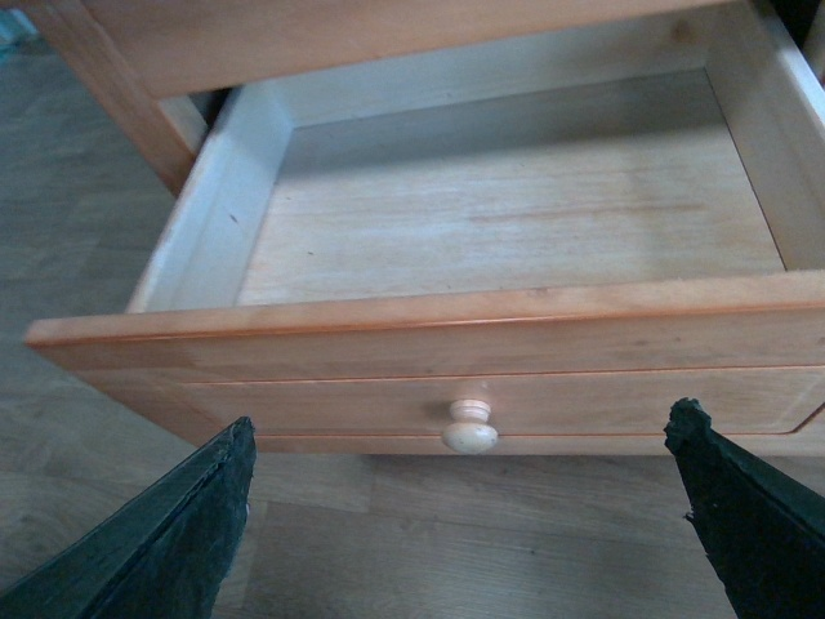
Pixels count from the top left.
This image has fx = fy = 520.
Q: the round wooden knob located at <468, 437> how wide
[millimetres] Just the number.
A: 19
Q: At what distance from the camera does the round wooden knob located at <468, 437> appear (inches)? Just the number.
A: 8.5
